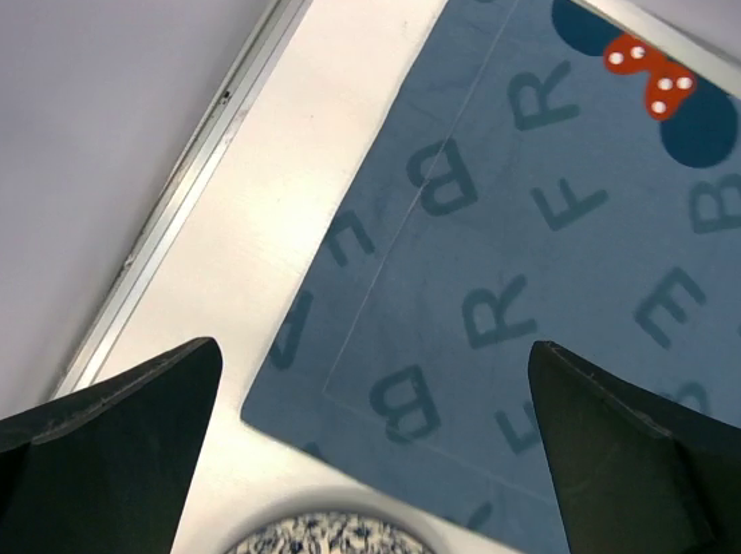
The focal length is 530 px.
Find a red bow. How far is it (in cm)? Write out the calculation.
Position in the image: (630, 56)
Edges: (612, 42), (682, 103)
Size in pixels = √((682 − 612)² + (103 − 42)²) = 93 px
Actual size ≈ 7.6 cm
Depth = focal length × actual size / size in pixels = 530 × 7.6 / 93 = 43.3 cm
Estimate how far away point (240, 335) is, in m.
0.397
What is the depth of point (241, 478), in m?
0.396
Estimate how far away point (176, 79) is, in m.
0.357
